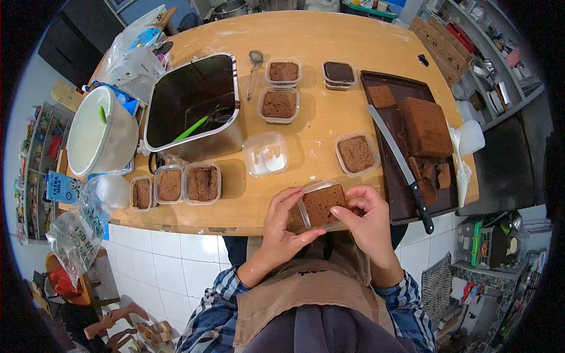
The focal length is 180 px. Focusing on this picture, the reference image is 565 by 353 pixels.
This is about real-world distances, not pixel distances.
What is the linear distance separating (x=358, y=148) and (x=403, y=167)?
11.2 centimetres

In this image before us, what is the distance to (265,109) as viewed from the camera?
33.1 centimetres

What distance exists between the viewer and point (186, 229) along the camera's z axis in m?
0.336

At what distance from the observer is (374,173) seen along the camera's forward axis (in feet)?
1.097

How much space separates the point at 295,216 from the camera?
0.333 meters

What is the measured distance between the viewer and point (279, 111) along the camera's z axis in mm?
328

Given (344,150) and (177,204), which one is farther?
(177,204)

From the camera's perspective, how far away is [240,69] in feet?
1.375

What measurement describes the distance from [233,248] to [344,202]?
0.396m

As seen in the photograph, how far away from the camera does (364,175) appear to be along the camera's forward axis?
338mm

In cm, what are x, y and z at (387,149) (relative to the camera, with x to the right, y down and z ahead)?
(21.4, -5.8, 32.4)

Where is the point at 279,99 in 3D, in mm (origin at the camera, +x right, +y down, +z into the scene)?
(-6, -154, 333)

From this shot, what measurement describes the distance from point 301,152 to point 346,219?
16.6 centimetres

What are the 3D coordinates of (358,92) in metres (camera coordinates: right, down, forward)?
(0.181, -0.204, 0.371)

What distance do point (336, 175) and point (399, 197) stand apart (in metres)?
0.142

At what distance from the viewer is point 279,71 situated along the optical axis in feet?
1.139

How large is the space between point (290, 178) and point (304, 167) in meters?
0.034

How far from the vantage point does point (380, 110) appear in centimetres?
35.1

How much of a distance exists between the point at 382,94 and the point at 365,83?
1.93 inches
